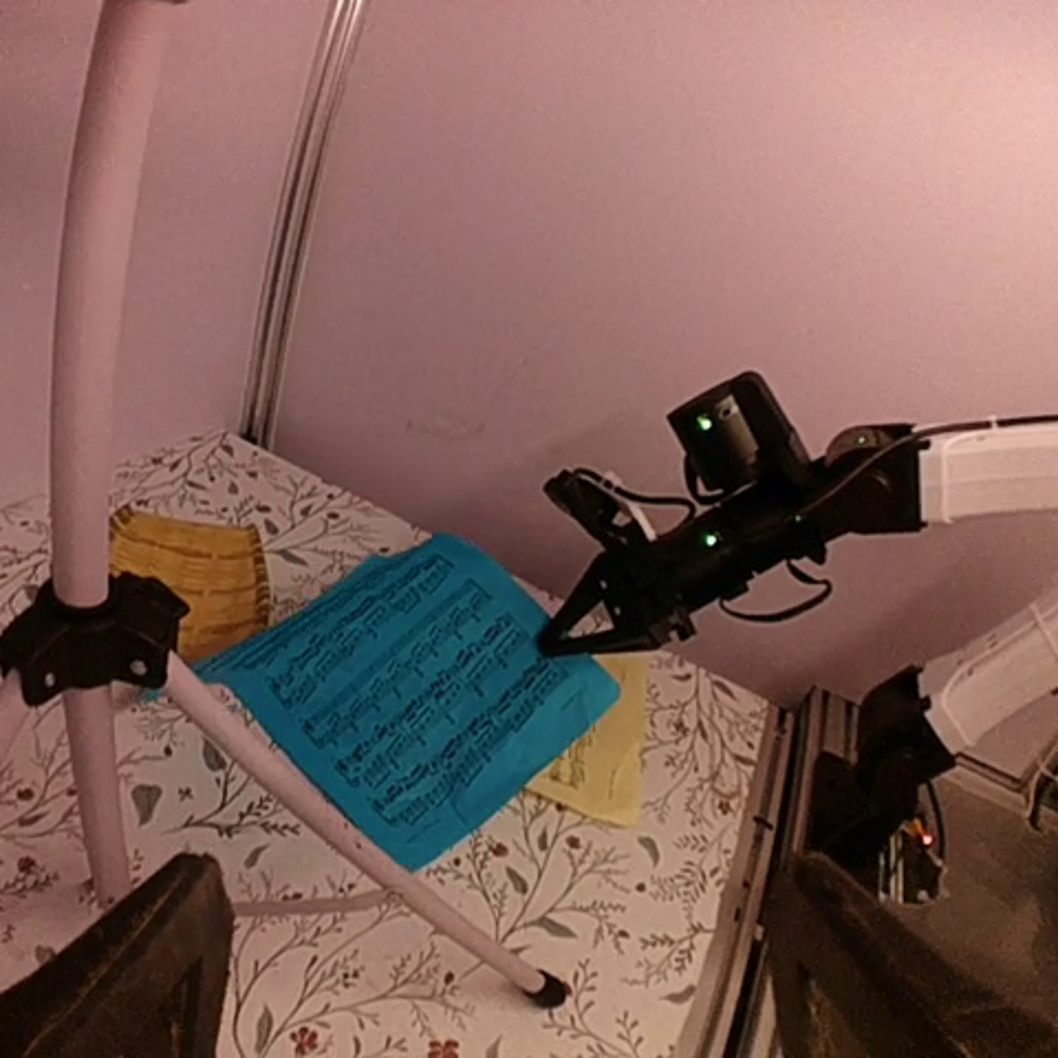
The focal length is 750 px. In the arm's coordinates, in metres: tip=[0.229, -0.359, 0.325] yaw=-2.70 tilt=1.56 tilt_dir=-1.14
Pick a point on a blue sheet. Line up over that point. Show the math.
Blue sheet: at (415, 706)
Where the gripper would land: below the image
Offset right in the image ≈ 0.014 m
Offset up in the image ≈ 0.313 m
Image right, in the arm's axes = (cos(yaw), sin(yaw)) = (cos(-2.70), sin(-2.70)) = (-0.904, -0.427)
Image up, in the arm's axes = (-sin(yaw), cos(yaw)) = (0.427, -0.904)
Move = offset right × image right + offset up × image up = 0.014 × (-0.904, -0.427) + 0.313 × (0.427, -0.904) = (0.121, -0.289) m
Target = tip + move = (0.229, -0.359) + (0.121, -0.289) = (0.350, -0.648) m
Length of the move = √(0.121² + (-0.289)²) = 0.313 m
Lined up before the move (within 0.02 m)? 0.313 ≥ 0.02, so no
